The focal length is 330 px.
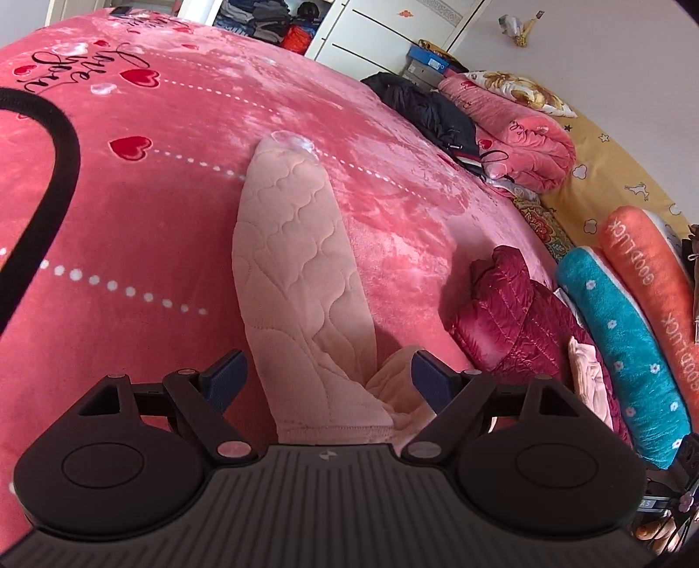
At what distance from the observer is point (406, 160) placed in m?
0.675

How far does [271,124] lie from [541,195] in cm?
116.3

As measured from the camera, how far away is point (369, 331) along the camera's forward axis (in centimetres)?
28.2

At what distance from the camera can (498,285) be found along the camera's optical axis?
1.316 ft

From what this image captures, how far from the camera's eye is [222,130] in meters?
0.401

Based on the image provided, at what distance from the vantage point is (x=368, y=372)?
0.258 m

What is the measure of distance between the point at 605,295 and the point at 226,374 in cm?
79.2

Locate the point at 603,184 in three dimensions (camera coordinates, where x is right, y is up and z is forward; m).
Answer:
(1.077, 0.364, 0.918)

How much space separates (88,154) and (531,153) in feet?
4.011

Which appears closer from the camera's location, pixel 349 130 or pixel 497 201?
pixel 349 130

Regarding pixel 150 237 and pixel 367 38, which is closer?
pixel 150 237

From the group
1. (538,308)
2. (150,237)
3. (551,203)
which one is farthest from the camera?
(551,203)

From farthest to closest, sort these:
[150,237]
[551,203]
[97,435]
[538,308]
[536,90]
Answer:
[551,203] > [536,90] > [538,308] > [150,237] > [97,435]

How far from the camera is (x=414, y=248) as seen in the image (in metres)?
0.445

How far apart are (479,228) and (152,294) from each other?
0.631 metres

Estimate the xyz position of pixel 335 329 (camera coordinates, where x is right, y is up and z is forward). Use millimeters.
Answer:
(4, -44, 269)

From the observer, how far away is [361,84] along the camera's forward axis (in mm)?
1165

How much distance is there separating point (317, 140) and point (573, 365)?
1.764ft

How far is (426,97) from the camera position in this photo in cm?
104.0

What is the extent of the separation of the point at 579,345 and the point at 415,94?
1026 mm

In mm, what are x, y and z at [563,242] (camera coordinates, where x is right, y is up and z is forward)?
(776, 114, 888)

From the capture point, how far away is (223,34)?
2.685 ft
